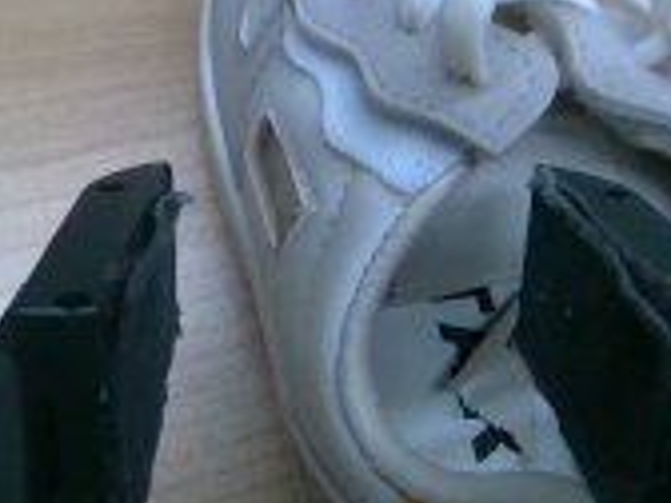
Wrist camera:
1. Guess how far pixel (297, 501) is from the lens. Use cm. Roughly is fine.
Along the camera's viewing axis, pixel (297, 501) is 15 cm out.
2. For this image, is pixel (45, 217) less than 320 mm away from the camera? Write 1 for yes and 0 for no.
1
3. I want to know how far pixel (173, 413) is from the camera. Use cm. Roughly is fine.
Pixel (173, 413) lies at roughly 15 cm from the camera.
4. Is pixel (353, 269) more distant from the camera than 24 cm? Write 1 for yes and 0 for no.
0
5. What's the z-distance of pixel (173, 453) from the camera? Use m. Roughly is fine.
In camera coordinates, pixel (173, 453) has a depth of 0.15 m.
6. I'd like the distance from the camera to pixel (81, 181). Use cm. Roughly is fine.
Pixel (81, 181) has a depth from the camera of 17 cm.
